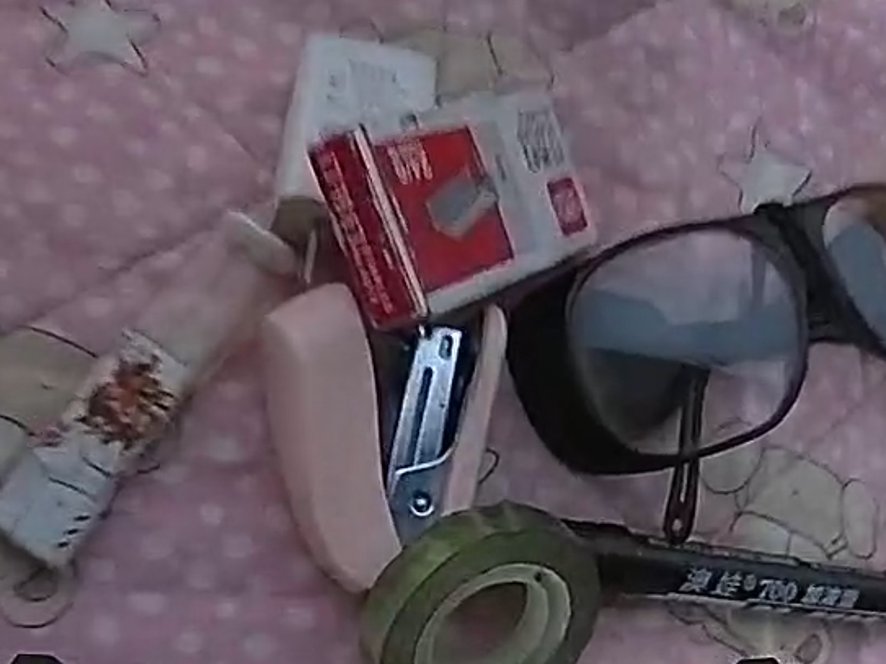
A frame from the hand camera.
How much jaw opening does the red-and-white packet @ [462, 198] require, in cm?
3.8 cm
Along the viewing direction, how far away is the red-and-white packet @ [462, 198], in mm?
189 mm
